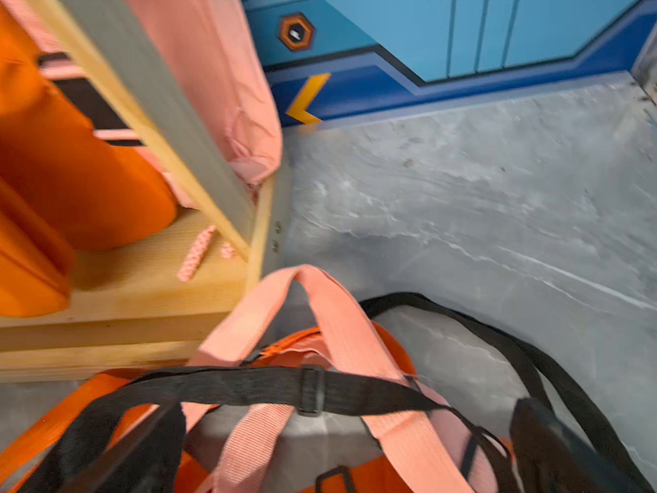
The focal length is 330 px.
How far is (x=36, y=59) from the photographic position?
21.1cm

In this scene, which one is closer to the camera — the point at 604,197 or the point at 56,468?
the point at 56,468

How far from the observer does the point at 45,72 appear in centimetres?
21.3

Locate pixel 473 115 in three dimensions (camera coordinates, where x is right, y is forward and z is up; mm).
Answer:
(191, 416, 161)

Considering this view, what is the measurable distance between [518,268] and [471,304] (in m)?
0.06

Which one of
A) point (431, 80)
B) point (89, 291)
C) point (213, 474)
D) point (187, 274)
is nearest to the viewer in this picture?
point (213, 474)

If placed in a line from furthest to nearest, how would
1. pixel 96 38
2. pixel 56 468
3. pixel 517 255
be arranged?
pixel 517 255 → pixel 56 468 → pixel 96 38

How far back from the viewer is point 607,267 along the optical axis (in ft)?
0.97

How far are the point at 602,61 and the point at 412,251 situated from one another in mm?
374

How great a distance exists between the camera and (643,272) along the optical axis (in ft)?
0.94

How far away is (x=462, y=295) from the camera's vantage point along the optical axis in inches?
12.37

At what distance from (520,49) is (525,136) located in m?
0.12

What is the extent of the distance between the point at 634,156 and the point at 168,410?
47.0 cm

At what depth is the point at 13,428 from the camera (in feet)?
1.16

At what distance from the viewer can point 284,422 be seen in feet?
0.93

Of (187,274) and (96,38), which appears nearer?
(96,38)

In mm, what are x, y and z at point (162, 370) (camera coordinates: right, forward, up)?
(-122, 260, -85)

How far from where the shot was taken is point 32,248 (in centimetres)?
25.4

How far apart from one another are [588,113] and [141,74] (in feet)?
1.53

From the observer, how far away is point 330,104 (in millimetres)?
479

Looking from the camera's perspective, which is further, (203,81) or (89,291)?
(89,291)

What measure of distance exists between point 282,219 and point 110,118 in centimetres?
18.3

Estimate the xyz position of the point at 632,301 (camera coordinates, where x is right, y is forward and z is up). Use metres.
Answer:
(0.267, 0.278, -0.045)
